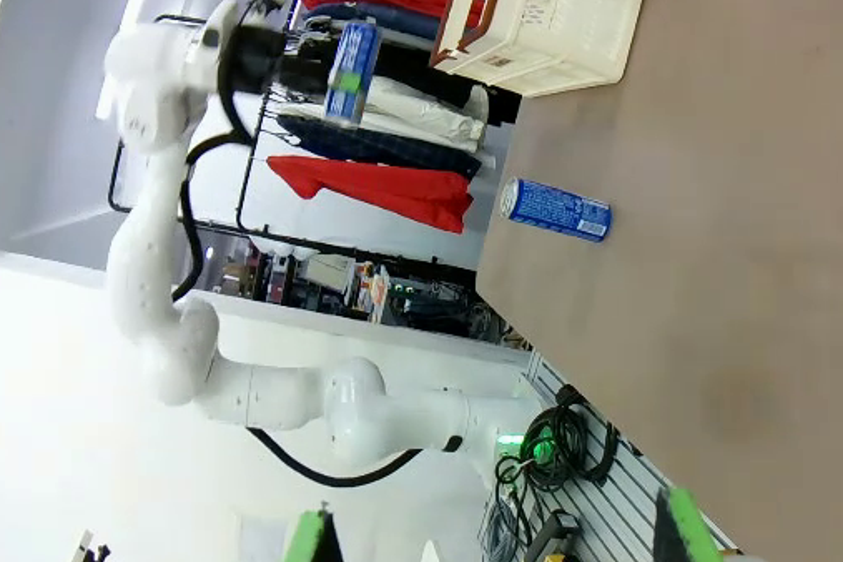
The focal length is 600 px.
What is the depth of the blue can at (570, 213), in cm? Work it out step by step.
True size ~ 13.6 cm
Edges: (503, 196), (609, 223)
Size in the image = sqrt((609 - 503)**2 + (223 - 196)**2) = 109 px
Depth = focal length * true size / size in the image = 600 * 13.6 / 109 = 74.9 cm
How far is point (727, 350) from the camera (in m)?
0.501
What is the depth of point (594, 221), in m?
0.722
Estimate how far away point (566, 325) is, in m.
0.807
